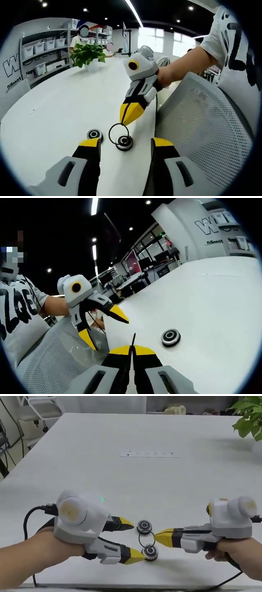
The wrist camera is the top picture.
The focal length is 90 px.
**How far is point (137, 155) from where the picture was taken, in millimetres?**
175 millimetres.

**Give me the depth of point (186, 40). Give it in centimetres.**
341 centimetres.

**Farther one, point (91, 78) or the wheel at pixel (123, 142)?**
Point (91, 78).

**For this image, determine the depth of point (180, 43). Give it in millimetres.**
3686 millimetres.

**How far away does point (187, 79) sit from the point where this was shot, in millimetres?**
213 millimetres.

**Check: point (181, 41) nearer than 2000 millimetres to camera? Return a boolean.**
False

